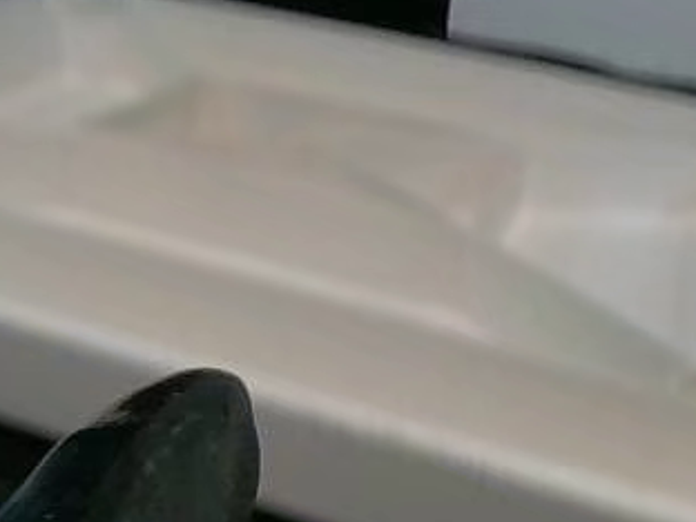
> Kindly provide the distance between point (213, 378) and point (253, 489). Use millimetres. Reply in plain English.
The distance is about 14 mm.
> Quick sanity check: point (155, 422) more than 170 mm out from the camera?
no
> Point (431, 25) vs point (213, 378), which is nearer the lens? Reply in plain English.
I'd say point (213, 378).
> How far off is point (253, 489) from whoever took this picture in millimetres? Reply in plain English.
About 104 mm.
> Need depth of point (228, 445) from the camera. Use millimetres. Reply in plain English.
Somewhere near 94 mm.
> In this picture, how far from the camera is point (242, 489) in millimetres? Reply in plain English.
About 97 mm from the camera.
> In three-dimensional space, how far apart are point (242, 489) and point (431, 25) in millimetres? Reply in plain English.
It's about 677 mm.
> Length of the straight line joining point (155, 422) and point (228, 445) in millimetres? Reply in plain English.
My estimate is 13 mm.
